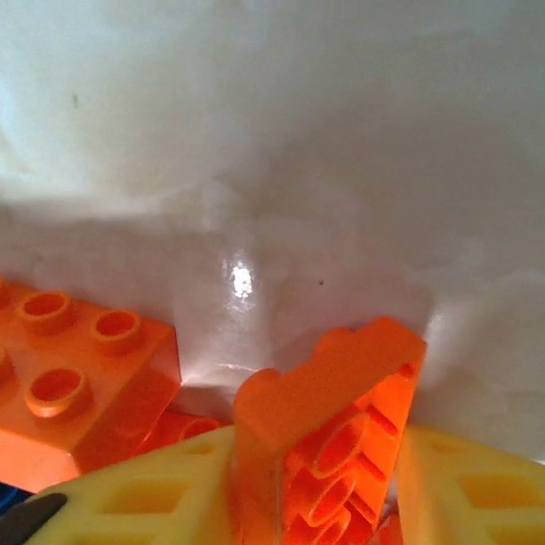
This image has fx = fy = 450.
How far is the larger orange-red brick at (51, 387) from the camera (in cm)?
8.2
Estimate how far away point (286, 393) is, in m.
0.067
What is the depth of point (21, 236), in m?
0.090
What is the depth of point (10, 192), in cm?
8.5
